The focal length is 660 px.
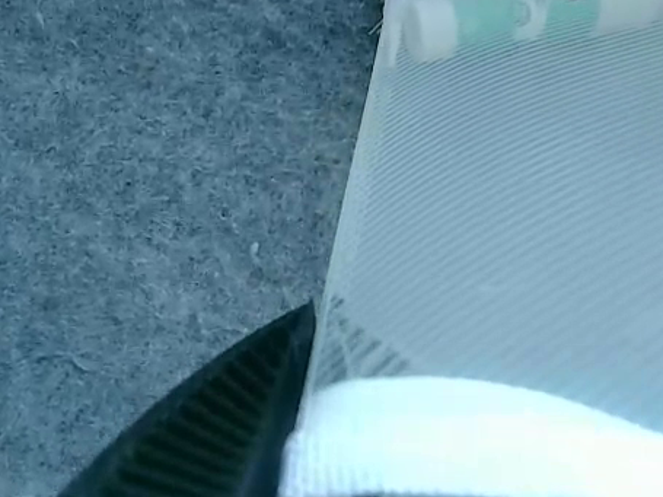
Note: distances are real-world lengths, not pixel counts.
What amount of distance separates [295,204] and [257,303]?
40mm

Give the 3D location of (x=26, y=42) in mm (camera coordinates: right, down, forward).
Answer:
(-112, -75, 241)

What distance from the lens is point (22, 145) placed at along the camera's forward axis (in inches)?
9.60

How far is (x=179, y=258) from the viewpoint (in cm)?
24.9

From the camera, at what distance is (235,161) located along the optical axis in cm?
24.5

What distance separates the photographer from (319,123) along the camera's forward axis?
24.5 centimetres

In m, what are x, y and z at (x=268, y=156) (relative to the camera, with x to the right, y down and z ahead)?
(-0.023, -0.034, 0.246)

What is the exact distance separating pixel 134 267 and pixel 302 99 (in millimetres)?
89

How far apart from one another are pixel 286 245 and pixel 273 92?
0.057m

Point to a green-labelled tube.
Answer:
[513, 10]

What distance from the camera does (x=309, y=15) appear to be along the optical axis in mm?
242

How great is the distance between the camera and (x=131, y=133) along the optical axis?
9.59 inches

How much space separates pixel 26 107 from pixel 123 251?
6.3 centimetres

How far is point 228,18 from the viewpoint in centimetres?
24.1

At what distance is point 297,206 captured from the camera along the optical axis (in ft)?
0.812
